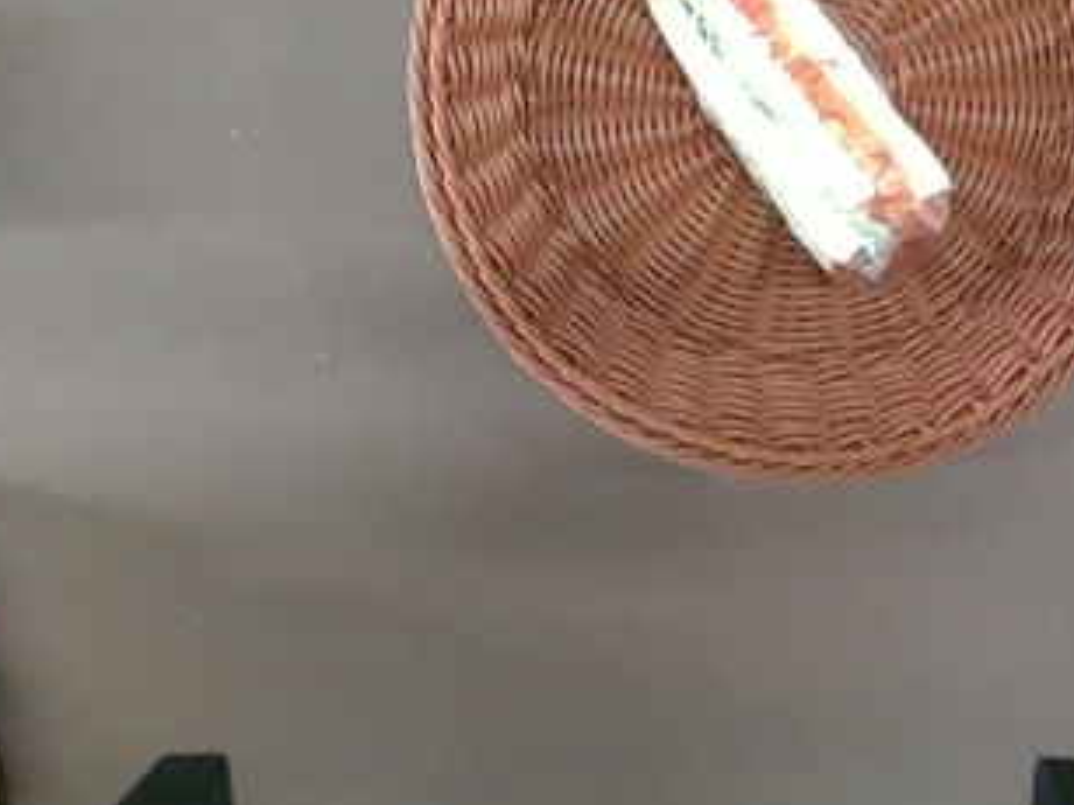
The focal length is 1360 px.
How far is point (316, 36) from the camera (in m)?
0.543
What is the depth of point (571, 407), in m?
0.528
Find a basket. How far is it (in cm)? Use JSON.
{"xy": [564, 222], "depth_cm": 55.0}
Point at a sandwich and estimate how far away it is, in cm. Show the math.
Pixel: (795, 92)
Edges: (729, 146), (854, 51)
Size in the image = sqrt((854 - 729)^2 + (146 - 51)^2) = 157 px
True size ≈ 5.3 cm
Depth = focal length * true size / size in the image = 1360 * 5.3 / 157 = 45.9 cm
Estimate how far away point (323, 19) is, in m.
0.541
